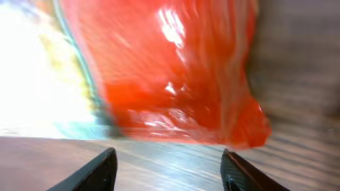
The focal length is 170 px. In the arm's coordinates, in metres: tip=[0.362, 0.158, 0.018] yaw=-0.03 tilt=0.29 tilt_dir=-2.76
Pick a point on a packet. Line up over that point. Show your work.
Packet: pixel (175, 74)
Going straight down, the gripper lands at: (177, 130)
Error right in the picture ≈ -0.002 m
Error up in the picture ≈ 0.040 m
Picture right, in the arm's axes = (cos(yaw), sin(yaw)) = (cos(-0.03), sin(-0.03)) = (1.000, -0.030)
Picture up, in the arm's axes = (-sin(yaw), cos(yaw)) = (0.030, 1.000)
Move = error right × picture right + error up × picture up = -0.002 × (1.000, -0.030) + 0.040 × (0.030, 1.000) = (-0.001, 0.040) m
New position = tip + move = (0.362, 0.158) + (-0.001, 0.040) = (0.361, 0.198) m
Distance to move = √((-0.001)² + 0.040²) = 0.040 m
Lined up before moving (within 0.02 m)? 0.040 ≥ 0.02, so no
